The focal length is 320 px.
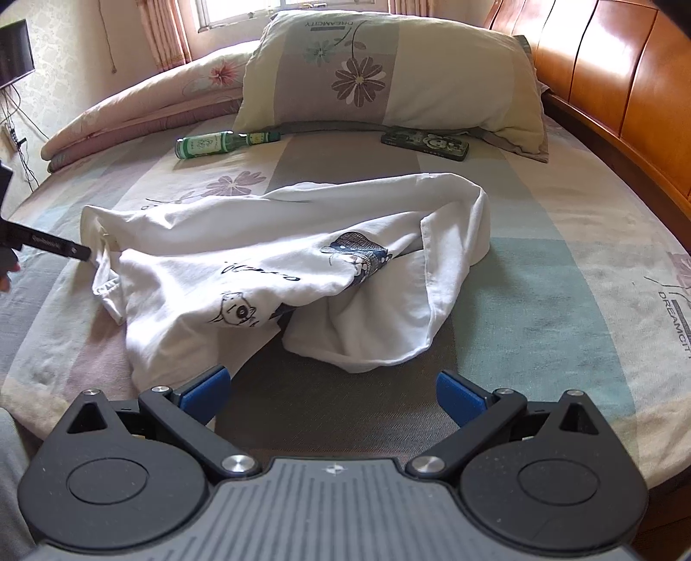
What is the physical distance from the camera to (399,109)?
21.37 inches

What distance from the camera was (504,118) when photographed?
0.489m

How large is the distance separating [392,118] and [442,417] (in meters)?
0.562

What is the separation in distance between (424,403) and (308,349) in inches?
4.09

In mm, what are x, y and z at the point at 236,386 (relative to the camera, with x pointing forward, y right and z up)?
(259, -83, -77)

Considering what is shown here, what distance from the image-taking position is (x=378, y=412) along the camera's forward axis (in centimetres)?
23.5

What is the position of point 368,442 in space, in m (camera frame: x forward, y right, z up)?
(0.219, 0.026, -0.107)

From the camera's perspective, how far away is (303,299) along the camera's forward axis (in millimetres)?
225

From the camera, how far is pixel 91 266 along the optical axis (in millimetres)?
403

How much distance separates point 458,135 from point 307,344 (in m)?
0.549

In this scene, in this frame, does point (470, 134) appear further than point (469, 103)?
Yes

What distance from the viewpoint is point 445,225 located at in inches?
13.00

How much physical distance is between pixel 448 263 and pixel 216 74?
2.784ft

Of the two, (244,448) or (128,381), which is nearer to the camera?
(244,448)

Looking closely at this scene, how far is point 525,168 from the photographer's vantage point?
468mm

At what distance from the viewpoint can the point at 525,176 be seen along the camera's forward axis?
449 millimetres

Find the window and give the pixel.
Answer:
(242, 11)

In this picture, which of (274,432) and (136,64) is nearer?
(274,432)
